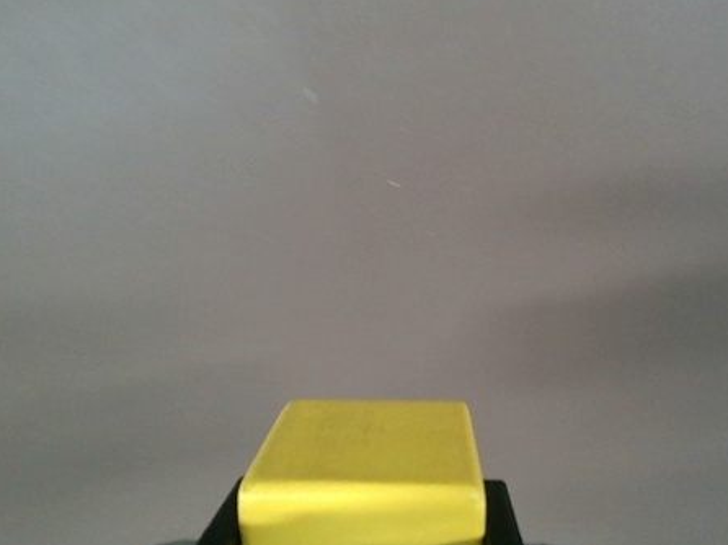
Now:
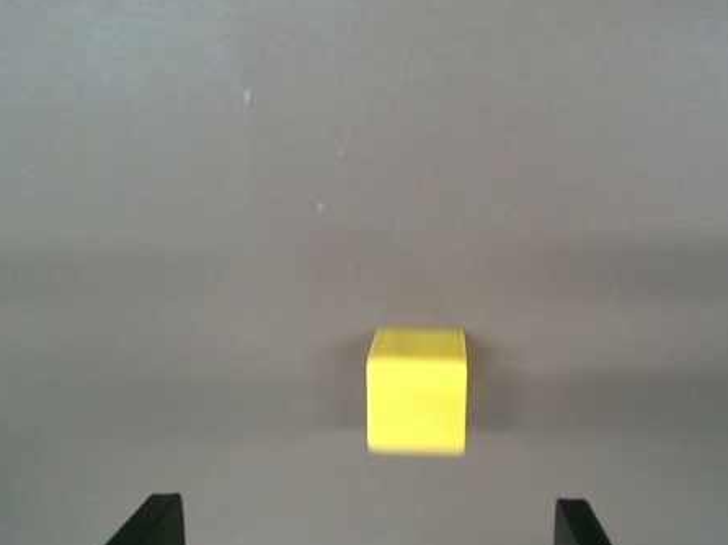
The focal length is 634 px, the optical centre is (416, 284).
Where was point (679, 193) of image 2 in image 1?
[718, 105]
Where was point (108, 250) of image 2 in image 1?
[207, 260]
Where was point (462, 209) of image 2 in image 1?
[524, 159]
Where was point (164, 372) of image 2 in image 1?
[276, 362]
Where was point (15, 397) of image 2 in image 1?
[144, 411]
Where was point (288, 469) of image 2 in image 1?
hidden
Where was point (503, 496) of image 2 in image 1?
[602, 413]
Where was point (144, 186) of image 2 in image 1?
[231, 195]
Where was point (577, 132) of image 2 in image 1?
[616, 69]
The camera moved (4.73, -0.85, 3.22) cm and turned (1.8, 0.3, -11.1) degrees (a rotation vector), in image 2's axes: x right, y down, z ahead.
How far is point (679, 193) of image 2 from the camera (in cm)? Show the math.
Match in image 1: (718, 105)
Lens distortion: small
Without the rotation = (718, 105) rotated by (-1.8, -0.3, 11.1) degrees = (739, 187)
Parallax in x = 739 - 679 = 60 px
Pixels from centre = 739 - 416 = 323 px
Depth = (focal length * move right - pixels from centre * move ahead) / parallax = (634 * 4.73 - 323 * 3.22) / 60 = (2998.82 - 1040.06) / 60 = 1958.76 / 60 = 32.6 cm
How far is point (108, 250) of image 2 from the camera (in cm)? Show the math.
Match in image 1: (207, 260)
Lens distortion: small
Without the rotation = (207, 260) rotated by (-1.8, -0.3, 11.1) degrees = (210, 240)
Parallax in x = 210 - 108 = 102 px
Pixels from centre = 210 - 416 = -206 px
Depth = (focal length * move right - pixels from centre * move ahead) / parallax = (634 * 4.73 - (-206) * 3.22) / 102 = (2998.82 - (-663.32)) / 102 = 3662.14 / 102 = 35.9 cm
